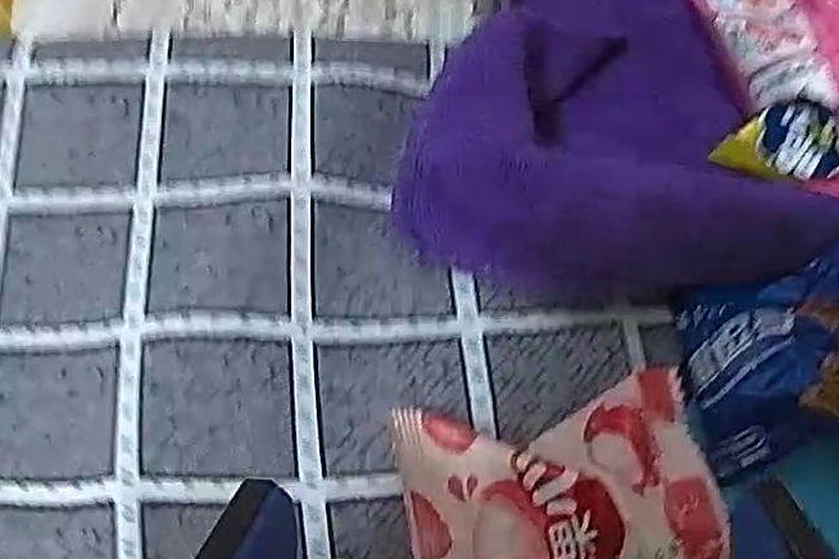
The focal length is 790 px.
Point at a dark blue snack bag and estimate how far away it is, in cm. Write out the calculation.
Location: (785, 363)
Edge pixels: (768, 283), (820, 438)
Span in the image = sqrt((820 - 768)^2 + (438 - 283)^2) = 163 px
Real span: about 4.3 cm
Distance = focal length * real span / span in the image = 790 * 4.3 / 163 = 20.8 cm
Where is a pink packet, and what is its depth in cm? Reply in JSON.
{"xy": [824, 68], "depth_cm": 20.7}
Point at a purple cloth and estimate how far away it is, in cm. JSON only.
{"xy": [567, 158], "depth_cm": 18.4}
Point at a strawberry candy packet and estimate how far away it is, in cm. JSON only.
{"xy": [567, 555], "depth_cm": 16.1}
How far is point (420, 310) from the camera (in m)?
0.199
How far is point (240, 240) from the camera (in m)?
0.191
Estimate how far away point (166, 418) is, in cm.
16.9
